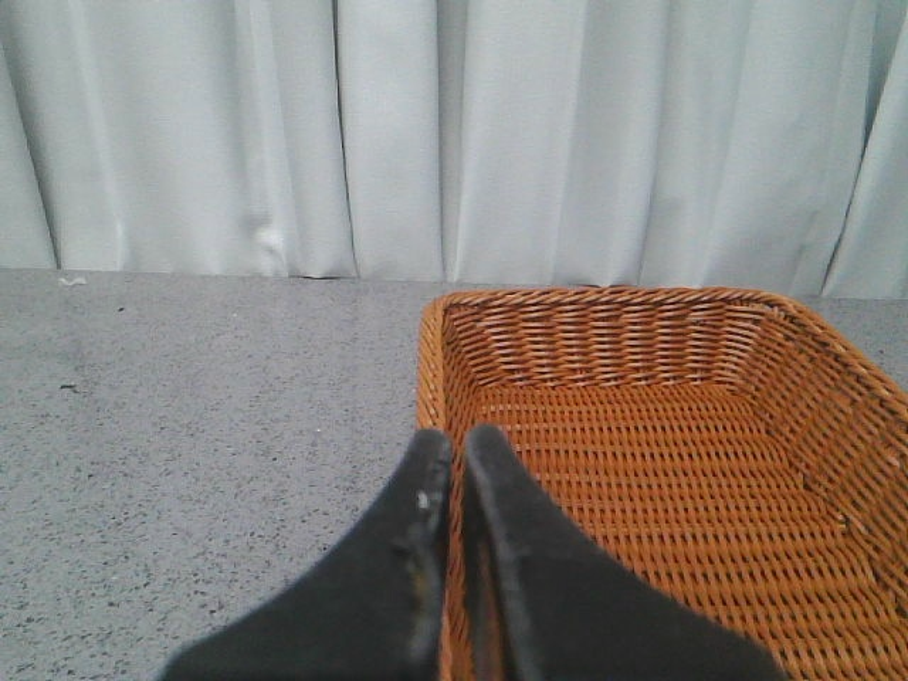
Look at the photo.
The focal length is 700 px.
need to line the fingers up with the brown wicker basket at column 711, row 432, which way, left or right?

Right.

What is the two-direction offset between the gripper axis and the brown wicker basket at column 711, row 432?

Right: 15.4 cm; down: 13.8 cm.

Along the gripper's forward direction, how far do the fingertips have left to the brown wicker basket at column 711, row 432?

~26.2 cm.

